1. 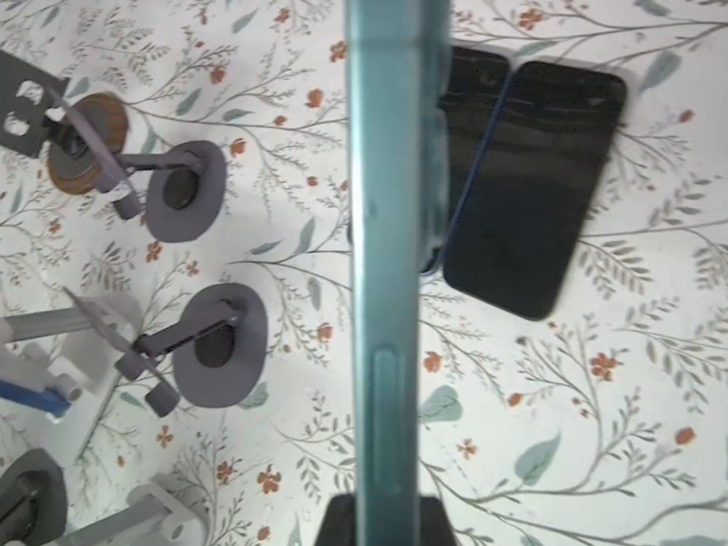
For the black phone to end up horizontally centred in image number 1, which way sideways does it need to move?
left
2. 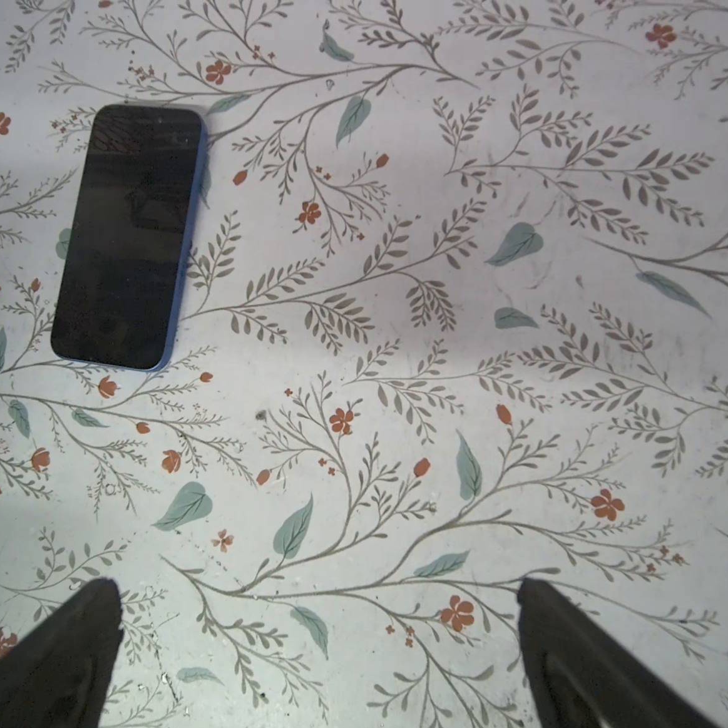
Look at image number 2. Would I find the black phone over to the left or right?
left
